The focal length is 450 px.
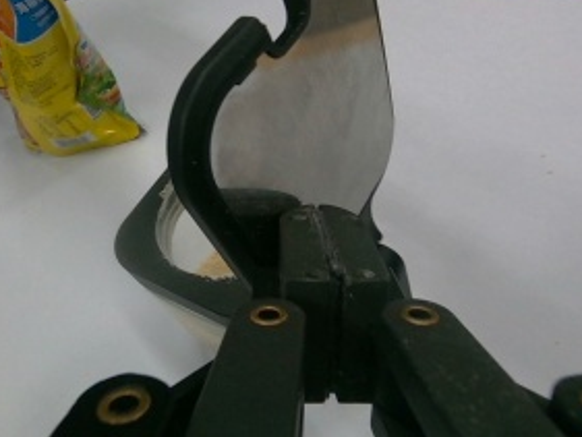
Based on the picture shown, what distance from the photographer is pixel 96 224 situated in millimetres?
289

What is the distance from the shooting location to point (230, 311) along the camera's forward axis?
125mm

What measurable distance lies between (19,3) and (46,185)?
13.2 centimetres

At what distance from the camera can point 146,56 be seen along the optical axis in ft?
1.30

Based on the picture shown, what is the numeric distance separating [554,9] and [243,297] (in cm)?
31.9

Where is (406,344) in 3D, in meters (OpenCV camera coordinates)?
(0.017, 0.019, 0.066)

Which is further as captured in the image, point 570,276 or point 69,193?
point 69,193

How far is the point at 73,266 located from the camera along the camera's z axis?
27.3 centimetres

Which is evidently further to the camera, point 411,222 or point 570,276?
point 411,222

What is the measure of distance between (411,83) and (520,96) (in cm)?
6.7

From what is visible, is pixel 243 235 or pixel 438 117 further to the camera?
pixel 438 117

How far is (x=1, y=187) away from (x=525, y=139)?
1.179 ft

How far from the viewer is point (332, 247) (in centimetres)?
9.1

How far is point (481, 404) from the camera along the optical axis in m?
0.06

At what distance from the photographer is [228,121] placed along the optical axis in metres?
0.09

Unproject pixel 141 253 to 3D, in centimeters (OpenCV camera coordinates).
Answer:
(-5.3, 1.2, 15.8)

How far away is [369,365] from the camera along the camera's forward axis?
8.0 centimetres
